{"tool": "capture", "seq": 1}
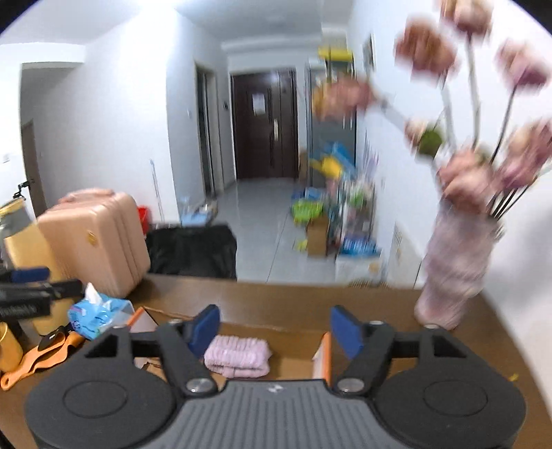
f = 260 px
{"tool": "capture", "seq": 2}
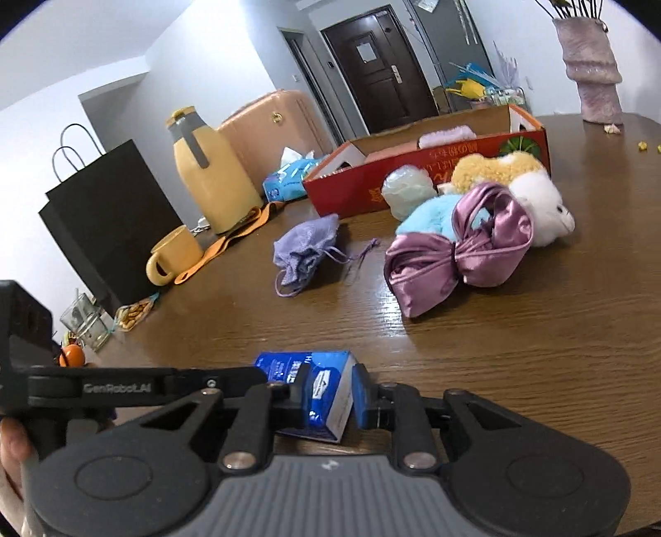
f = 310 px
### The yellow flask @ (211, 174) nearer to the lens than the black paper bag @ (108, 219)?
nope

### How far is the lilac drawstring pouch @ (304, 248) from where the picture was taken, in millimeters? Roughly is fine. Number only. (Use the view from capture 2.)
311

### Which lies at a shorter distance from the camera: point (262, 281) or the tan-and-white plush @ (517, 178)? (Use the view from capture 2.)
tan-and-white plush @ (517, 178)

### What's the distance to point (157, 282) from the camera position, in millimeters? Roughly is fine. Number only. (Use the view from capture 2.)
532

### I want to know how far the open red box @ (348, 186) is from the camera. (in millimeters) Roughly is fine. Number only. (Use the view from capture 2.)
386

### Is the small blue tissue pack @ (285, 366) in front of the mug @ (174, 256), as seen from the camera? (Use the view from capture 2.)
yep

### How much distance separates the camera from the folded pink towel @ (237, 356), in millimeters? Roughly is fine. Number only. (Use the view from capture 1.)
366

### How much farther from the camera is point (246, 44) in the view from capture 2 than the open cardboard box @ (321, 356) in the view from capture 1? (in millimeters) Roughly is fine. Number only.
1743

